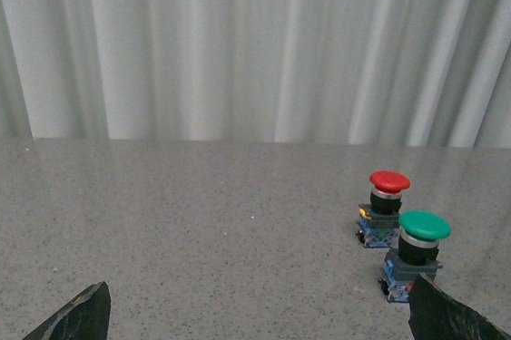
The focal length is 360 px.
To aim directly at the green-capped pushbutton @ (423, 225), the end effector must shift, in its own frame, down.
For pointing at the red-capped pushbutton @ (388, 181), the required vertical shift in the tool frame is down.
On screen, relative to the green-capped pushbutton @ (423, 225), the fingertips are lower.
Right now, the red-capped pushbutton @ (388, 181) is 300 mm from the gripper tips.
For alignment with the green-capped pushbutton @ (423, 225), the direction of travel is right.
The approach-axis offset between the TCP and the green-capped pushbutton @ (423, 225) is 161 mm.
